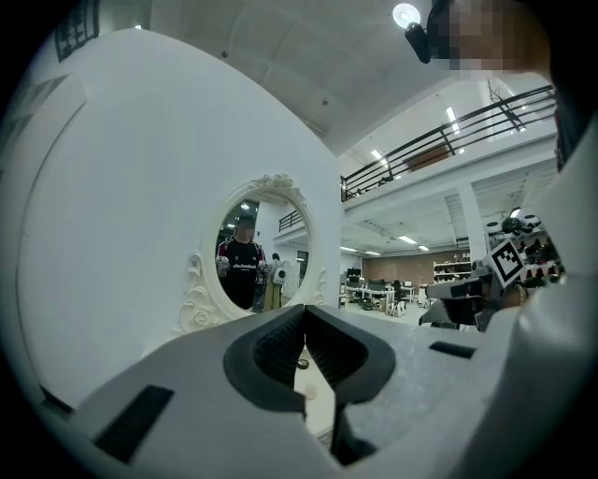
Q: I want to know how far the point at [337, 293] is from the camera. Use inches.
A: around 32.4 in
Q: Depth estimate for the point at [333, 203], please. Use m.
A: around 0.908 m
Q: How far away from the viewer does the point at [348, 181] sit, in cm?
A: around 387.8 cm
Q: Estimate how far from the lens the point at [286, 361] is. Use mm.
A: around 77 mm
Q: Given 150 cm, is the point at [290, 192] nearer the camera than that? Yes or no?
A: yes
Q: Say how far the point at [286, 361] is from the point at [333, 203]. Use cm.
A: around 91.5 cm
